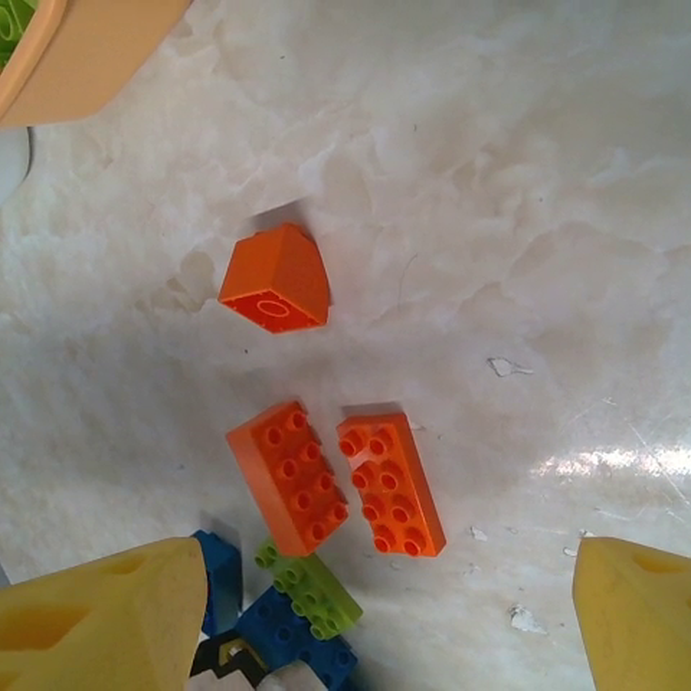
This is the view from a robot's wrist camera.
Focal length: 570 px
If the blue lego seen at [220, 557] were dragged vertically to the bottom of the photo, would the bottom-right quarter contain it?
no
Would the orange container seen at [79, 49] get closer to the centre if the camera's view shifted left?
yes
